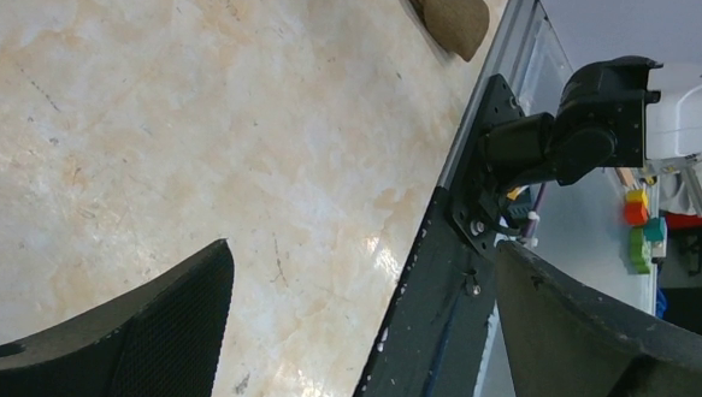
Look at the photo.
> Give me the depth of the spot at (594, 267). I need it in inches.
26.5
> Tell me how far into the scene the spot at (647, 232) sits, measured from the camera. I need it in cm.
80.2
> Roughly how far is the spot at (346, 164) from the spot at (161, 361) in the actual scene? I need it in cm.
26.5
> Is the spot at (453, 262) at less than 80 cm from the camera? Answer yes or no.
Yes.
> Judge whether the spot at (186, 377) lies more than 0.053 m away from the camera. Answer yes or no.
Yes.
